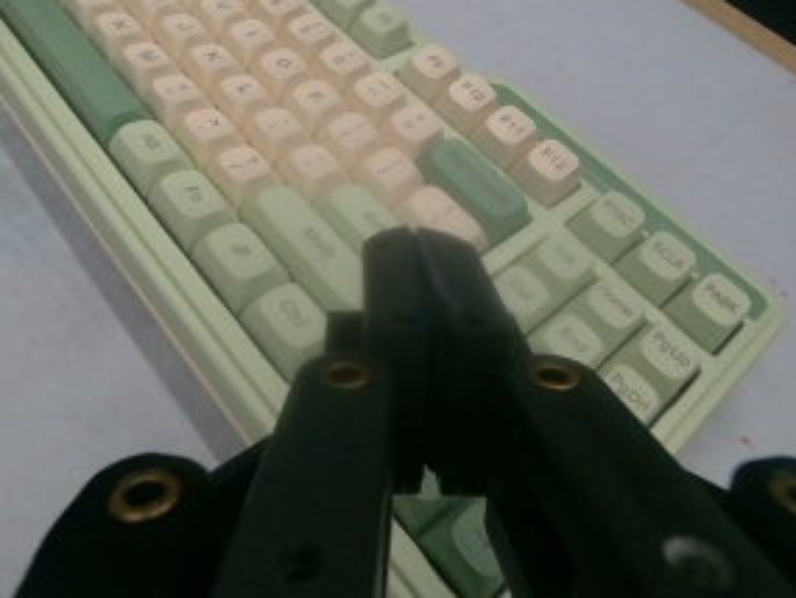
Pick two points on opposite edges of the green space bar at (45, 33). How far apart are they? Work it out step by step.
Real size: about 1.7 cm
Edge pixels: (29, 47), (68, 16)
Size in pixels = sqrt((68 - 29)^2 + (47 - 16)^2) = 50 px
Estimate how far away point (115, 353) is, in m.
0.165
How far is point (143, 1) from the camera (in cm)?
21.5
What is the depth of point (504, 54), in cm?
30.4
